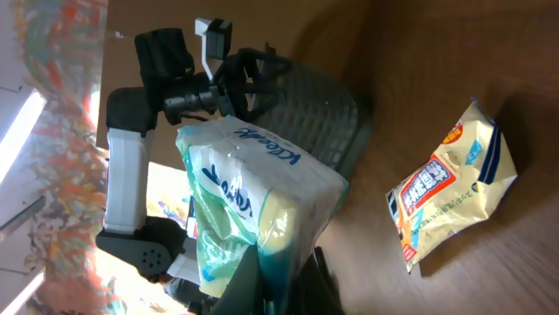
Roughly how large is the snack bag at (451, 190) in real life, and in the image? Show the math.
Actual span ~ 18.4 cm
Edges: (401, 244), (503, 135)
Span in pixels = sqrt((503 - 401)**2 + (244 - 135)**2) = 149 px
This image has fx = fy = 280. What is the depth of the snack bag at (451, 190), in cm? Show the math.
Depth = focal length * actual span / span in pixels = 280 * 18.4 / 149 = 34.6 cm
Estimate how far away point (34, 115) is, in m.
2.894
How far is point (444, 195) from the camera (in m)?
0.343
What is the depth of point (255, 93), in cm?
38.2
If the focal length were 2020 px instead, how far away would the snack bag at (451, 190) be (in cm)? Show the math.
Depth = focal length * actual span / span in pixels = 2020 * 18.4 / 149 = 249.4 cm
